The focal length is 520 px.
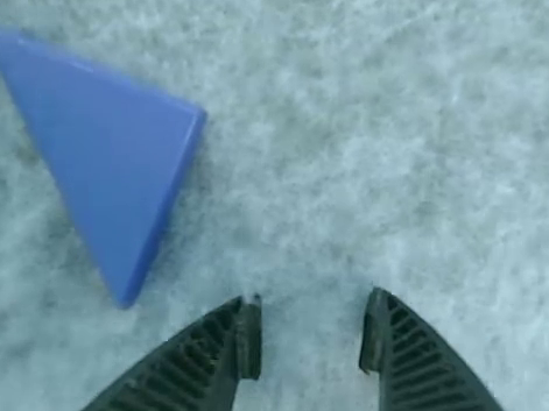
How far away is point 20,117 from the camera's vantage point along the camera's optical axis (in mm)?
116

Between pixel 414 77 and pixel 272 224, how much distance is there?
0.145 ft

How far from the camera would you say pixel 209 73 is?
114mm

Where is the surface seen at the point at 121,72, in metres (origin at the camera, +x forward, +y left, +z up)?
(0.114, 0.033, 0.028)

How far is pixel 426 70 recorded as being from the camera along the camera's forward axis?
0.112 metres

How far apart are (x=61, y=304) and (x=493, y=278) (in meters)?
0.097

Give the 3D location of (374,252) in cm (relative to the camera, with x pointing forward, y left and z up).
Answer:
(11.7, -2.2, -1.0)

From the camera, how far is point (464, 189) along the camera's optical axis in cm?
11.4

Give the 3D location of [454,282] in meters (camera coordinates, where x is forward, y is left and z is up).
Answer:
(0.116, -0.040, -0.017)

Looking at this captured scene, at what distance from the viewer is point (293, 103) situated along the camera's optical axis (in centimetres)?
11.4

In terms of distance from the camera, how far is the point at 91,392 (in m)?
0.121

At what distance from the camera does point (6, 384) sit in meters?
0.121

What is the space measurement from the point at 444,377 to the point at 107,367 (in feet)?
0.243

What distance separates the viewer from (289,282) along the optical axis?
118mm

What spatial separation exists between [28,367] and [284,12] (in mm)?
97

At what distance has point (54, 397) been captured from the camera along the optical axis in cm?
12.1

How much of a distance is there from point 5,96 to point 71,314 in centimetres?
5.0
